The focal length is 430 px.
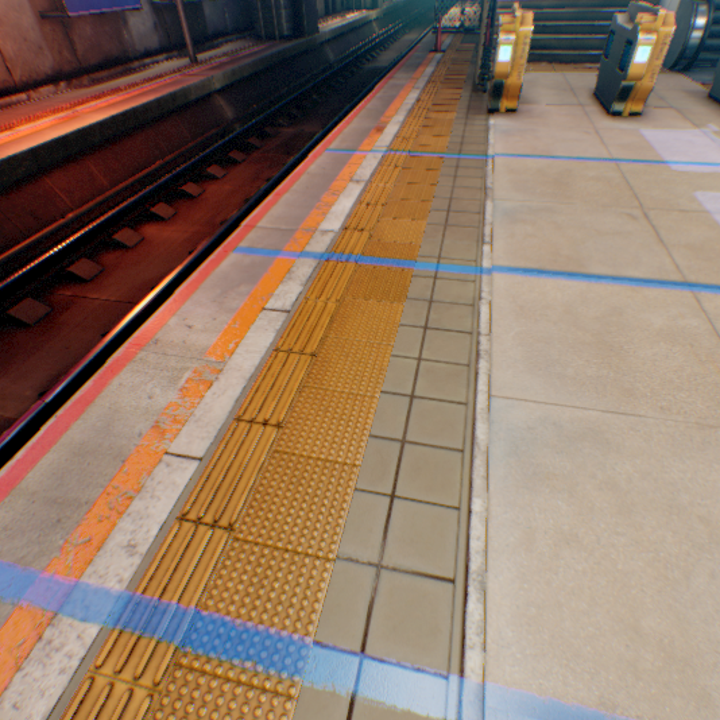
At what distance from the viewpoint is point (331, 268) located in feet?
12.4

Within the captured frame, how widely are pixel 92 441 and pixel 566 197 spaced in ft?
16.3

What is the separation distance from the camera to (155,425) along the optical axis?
2.57m

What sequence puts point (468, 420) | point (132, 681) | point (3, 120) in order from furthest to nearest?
point (3, 120), point (468, 420), point (132, 681)

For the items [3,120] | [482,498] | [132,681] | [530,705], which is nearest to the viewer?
[530,705]

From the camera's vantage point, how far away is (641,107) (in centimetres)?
693

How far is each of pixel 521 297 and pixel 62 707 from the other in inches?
134

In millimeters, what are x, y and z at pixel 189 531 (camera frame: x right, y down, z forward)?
(-797, 803, 2044)

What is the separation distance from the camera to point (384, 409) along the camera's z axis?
258cm

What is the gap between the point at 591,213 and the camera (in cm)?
440

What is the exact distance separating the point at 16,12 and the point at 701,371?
13.3 m

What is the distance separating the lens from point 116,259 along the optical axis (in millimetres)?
6600

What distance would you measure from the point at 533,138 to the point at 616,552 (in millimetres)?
6265

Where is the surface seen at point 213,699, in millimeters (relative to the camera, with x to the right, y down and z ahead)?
(-529, 1228, 1590)

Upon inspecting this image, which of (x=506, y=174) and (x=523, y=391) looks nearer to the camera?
(x=523, y=391)

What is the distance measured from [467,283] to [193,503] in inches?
102

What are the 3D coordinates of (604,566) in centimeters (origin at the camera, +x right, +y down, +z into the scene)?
(105, 89, 185)

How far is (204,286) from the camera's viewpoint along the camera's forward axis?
3.68 metres

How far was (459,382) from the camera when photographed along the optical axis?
2.73 metres

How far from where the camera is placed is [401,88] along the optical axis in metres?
9.42

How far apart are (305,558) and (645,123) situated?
825 cm

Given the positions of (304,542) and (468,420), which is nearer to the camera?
(304,542)

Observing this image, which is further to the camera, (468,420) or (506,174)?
(506,174)
